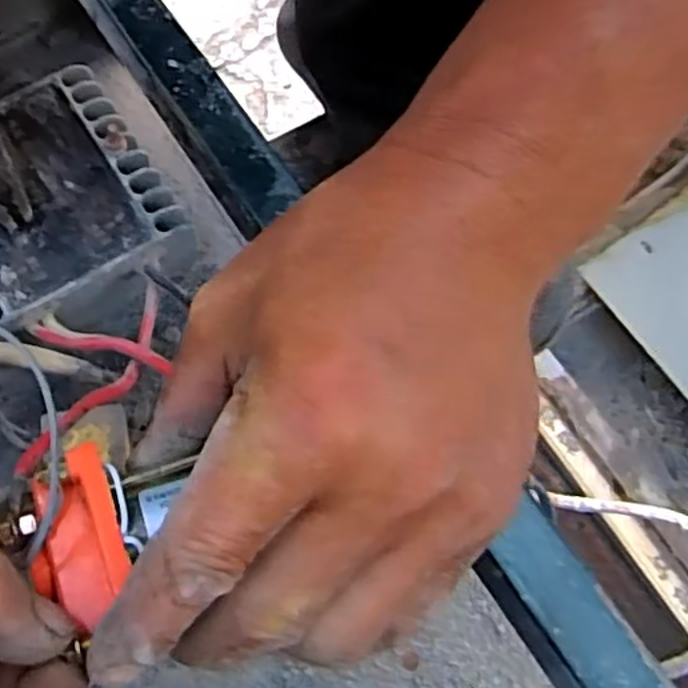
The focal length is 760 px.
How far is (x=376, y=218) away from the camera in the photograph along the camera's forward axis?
18.2 cm

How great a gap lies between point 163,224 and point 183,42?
9.3 centimetres

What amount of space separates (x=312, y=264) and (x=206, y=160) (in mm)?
91

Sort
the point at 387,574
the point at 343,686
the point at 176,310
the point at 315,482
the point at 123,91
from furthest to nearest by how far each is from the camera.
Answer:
the point at 123,91
the point at 176,310
the point at 343,686
the point at 387,574
the point at 315,482

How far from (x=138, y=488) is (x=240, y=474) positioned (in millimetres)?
70

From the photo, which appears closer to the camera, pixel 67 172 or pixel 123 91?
pixel 67 172

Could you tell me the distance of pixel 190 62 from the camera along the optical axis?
0.255 meters

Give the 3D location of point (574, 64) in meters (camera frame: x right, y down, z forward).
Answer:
(0.050, -0.064, 0.182)

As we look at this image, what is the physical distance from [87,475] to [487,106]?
0.466ft

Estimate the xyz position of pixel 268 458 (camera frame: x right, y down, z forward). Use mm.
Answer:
(-16, 23, 154)

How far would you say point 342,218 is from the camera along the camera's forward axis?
182 mm

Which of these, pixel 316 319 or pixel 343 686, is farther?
pixel 343 686

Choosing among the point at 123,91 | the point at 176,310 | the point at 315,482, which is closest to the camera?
the point at 315,482

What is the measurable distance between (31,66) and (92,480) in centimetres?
29.1

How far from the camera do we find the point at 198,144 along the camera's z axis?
24.6 centimetres

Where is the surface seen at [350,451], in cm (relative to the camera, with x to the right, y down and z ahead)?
(0.0, 2.1, 15.4)

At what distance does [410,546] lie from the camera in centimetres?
17.5

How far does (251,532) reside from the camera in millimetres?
163

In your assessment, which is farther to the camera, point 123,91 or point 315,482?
point 123,91

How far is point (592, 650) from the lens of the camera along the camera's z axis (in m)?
0.209

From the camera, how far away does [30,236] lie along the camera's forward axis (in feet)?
1.027

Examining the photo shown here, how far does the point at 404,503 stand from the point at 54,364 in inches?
7.07

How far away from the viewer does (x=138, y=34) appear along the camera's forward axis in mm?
256
